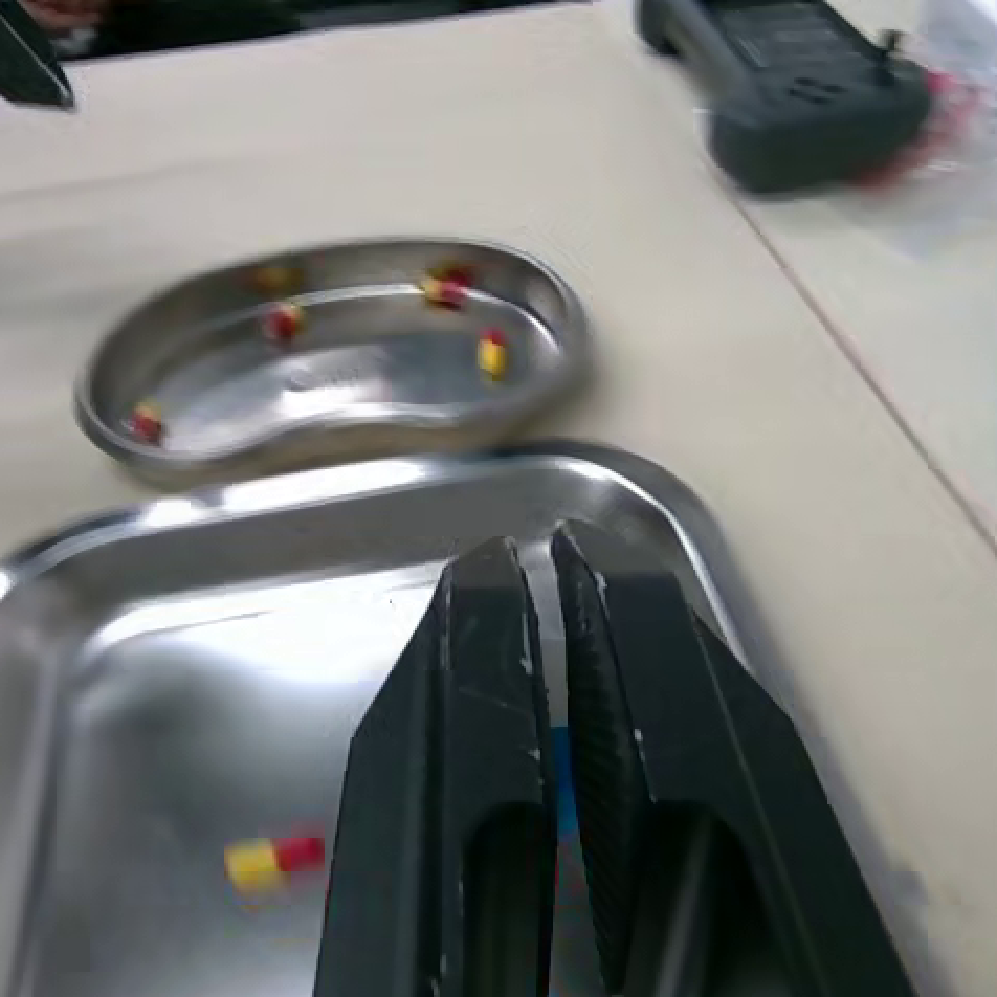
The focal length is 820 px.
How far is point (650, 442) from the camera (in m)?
0.270
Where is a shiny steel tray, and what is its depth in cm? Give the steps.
Pixel: (371, 375)
Endpoints: (77, 388), (584, 323)
Size in pixels = √((584 − 77)² + (388 − 323)²) = 511 px
Real size ≈ 18.0 cm
Depth = focal length × real size / size in pixels = 820 × 18.0 / 511 = 28.9 cm
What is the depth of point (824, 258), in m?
0.341
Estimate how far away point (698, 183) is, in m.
0.390
